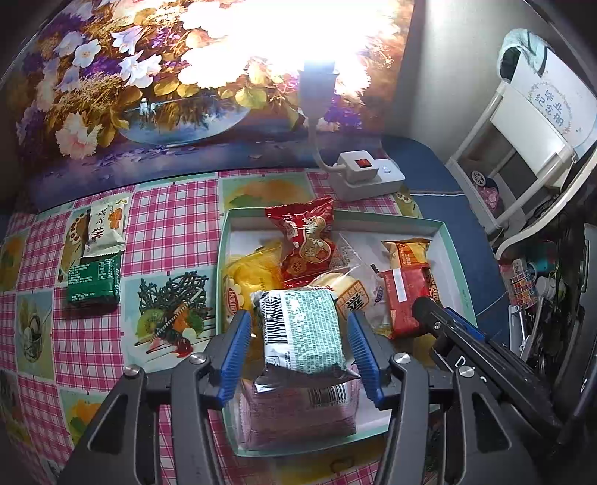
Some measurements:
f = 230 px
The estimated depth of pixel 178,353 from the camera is 0.18 m.
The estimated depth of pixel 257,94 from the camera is 0.22 m.
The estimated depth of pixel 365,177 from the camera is 0.28 m.
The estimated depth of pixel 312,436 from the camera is 0.14 m.
